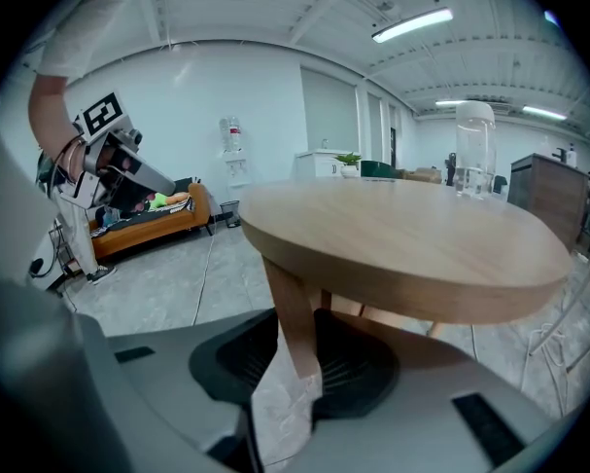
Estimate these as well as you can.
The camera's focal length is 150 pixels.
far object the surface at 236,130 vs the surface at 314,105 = the surface at 314,105
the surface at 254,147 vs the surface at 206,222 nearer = the surface at 206,222
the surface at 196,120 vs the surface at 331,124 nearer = the surface at 196,120
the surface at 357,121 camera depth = 8.4 feet
